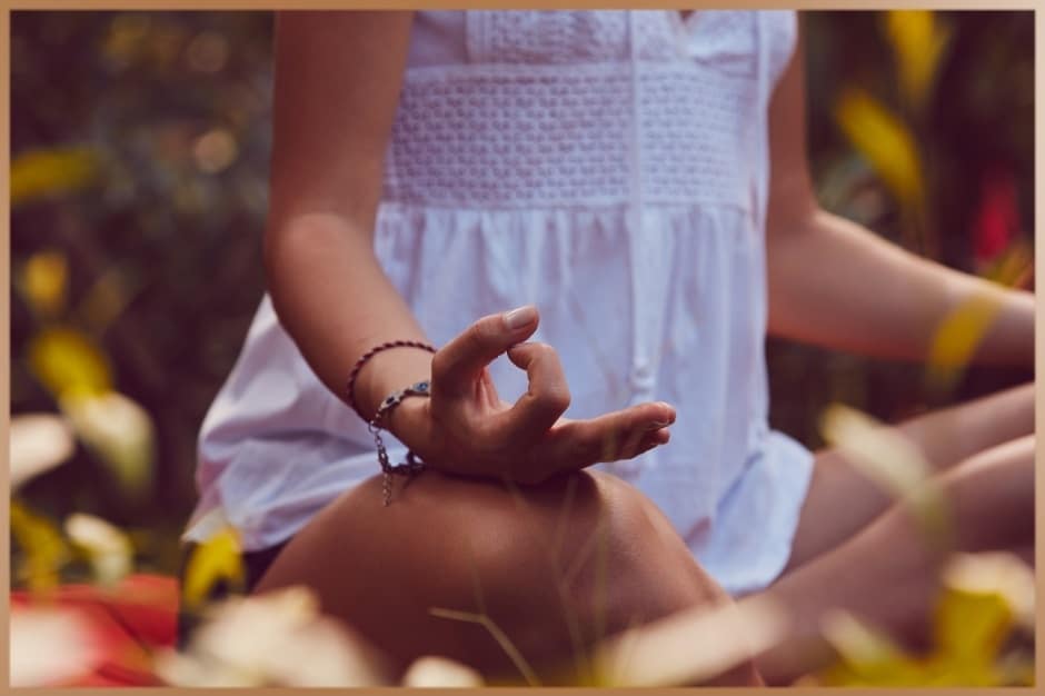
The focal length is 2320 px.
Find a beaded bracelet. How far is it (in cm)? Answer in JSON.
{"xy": [379, 444], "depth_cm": 145.2}
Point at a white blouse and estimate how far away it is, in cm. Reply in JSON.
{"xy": [577, 241], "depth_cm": 169.9}
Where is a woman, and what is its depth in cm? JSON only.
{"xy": [620, 317], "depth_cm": 170.6}
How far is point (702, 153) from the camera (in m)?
1.738
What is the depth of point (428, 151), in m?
1.693
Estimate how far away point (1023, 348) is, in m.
1.925
